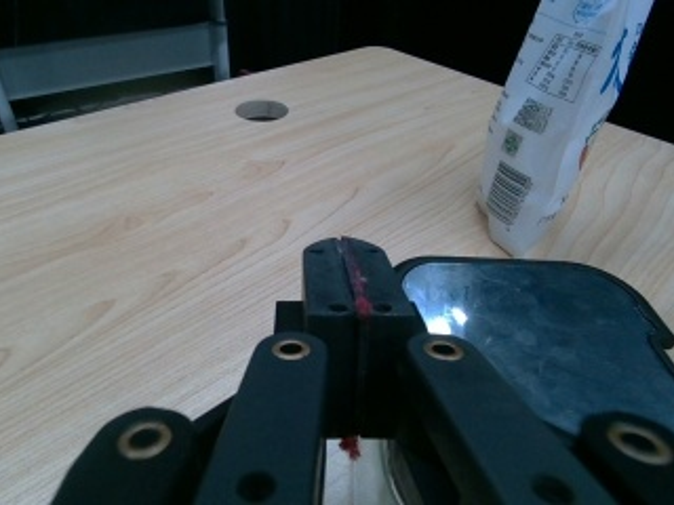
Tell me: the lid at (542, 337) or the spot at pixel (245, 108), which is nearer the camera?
the lid at (542, 337)

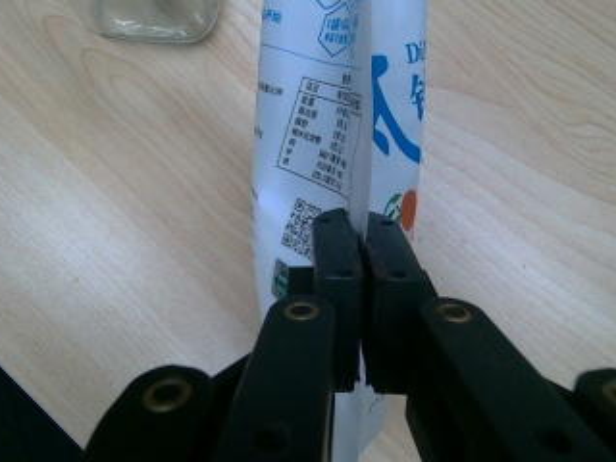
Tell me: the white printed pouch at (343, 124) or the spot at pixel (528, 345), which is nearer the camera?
the white printed pouch at (343, 124)

